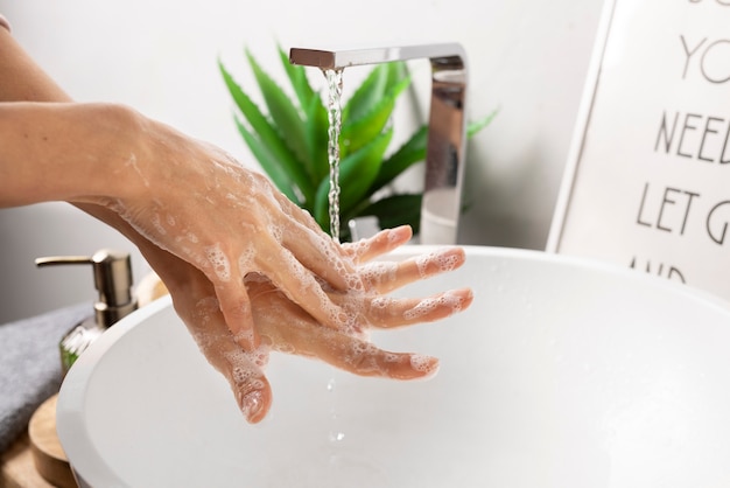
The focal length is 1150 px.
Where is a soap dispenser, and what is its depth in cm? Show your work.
Pixel: (105, 302)
Opposite edges: (64, 374), (113, 250)
Size in pixels = √((113 − 64)² + (374 − 250)²) = 133 px
Real size ≈ 9.8 cm
Depth = focal length × real size / size in pixels = 1150 × 9.8 / 133 = 84.7 cm
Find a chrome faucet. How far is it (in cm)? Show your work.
Pixel: (439, 123)
Opposite edges: (387, 48), (455, 242)
Size in pixels = √((455 − 387)² + (242 − 48)²) = 206 px
Real size ≈ 14.5 cm
Depth = focal length × real size / size in pixels = 1150 × 14.5 / 206 = 80.9 cm
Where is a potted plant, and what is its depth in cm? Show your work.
Pixel: (358, 144)
Opposite edges: (223, 78), (421, 195)
Size in pixels = √((421 − 223)² + (195 − 78)²) = 230 px
Real size ≈ 18.9 cm
Depth = focal length × real size / size in pixels = 1150 × 18.9 / 230 = 94.5 cm
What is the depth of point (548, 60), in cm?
85.5
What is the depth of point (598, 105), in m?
0.798
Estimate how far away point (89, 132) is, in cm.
56.4
